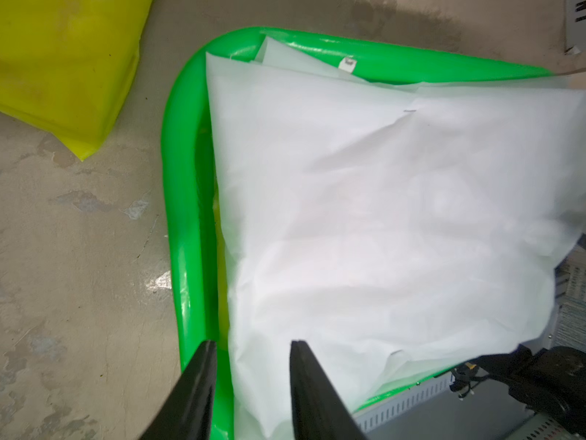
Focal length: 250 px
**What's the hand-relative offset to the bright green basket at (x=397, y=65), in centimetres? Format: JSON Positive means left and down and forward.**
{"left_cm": -8.5, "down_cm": -9.7, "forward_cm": 11.0}

